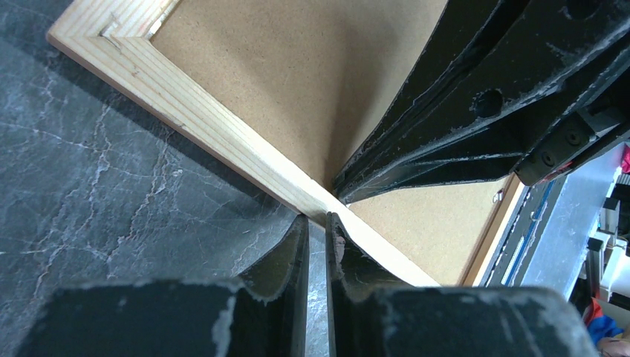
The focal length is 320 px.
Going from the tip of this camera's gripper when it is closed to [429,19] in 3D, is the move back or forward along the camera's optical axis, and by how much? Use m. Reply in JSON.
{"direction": "forward", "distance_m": 0.029}

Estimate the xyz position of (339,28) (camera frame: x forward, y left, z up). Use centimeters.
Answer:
(14.1, -0.9, 6.7)

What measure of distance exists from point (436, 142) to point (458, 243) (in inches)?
7.45

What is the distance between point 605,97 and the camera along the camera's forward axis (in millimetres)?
103

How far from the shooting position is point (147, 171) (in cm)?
11.4

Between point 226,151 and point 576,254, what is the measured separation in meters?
0.844

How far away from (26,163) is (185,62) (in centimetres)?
5.5

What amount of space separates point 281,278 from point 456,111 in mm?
76

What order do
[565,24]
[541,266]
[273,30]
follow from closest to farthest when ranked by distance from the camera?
[565,24], [273,30], [541,266]

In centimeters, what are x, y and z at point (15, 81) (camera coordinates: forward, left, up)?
(8.7, 8.3, 2.7)

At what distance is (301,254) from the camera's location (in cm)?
9.6

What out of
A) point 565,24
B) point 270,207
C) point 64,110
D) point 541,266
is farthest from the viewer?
point 541,266

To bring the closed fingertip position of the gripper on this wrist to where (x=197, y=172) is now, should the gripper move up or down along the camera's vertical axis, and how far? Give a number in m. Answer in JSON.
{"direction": "up", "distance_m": 0.021}

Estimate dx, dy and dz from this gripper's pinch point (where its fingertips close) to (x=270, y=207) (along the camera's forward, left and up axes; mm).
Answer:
(2, 21, 6)

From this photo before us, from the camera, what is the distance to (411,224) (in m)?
0.217

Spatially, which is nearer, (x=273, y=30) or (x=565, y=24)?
(x=565, y=24)

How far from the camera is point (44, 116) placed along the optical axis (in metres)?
0.093

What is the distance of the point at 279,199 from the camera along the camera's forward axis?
0.428ft

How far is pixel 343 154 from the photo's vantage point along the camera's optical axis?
16.1 centimetres

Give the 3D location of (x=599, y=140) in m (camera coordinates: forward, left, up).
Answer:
(0.113, -0.099, 0.014)

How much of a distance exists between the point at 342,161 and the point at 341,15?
0.066 m

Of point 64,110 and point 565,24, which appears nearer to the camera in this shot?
point 565,24

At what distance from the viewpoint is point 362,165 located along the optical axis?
0.138 meters

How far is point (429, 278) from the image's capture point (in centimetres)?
23.8

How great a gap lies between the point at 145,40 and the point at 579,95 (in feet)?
0.416

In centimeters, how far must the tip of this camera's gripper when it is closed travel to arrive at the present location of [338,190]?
1.8
